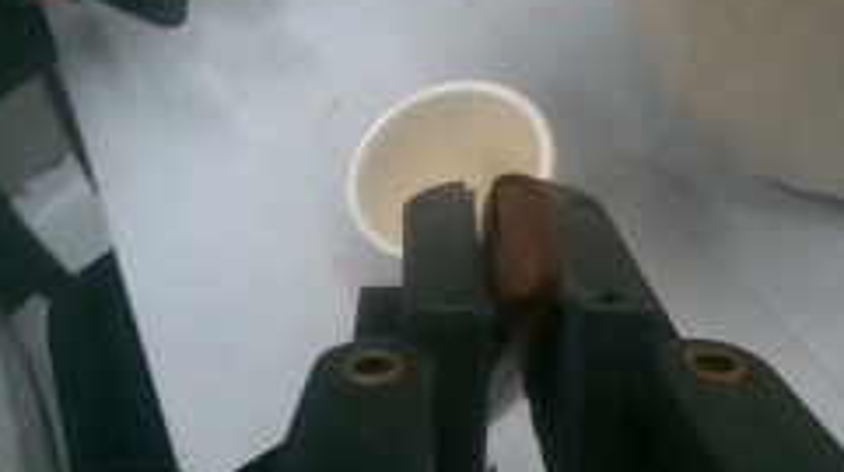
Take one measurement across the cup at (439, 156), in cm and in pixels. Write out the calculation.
Real span ≈ 6.3 cm
Endpoints: (350, 205), (535, 106)
Span in the image = √((535 − 350)² + (205 − 106)²) = 210 px
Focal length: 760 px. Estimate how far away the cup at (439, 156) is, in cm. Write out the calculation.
Distance = focal length × real span / span in the image = 760 × 6.3 / 210 = 22.8 cm
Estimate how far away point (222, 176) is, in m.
0.348
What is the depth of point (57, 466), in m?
0.375
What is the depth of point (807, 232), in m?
0.250
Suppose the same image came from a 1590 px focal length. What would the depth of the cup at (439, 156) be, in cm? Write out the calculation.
Distance = focal length × real span / span in the image = 1590 × 6.3 / 210 = 47.7 cm
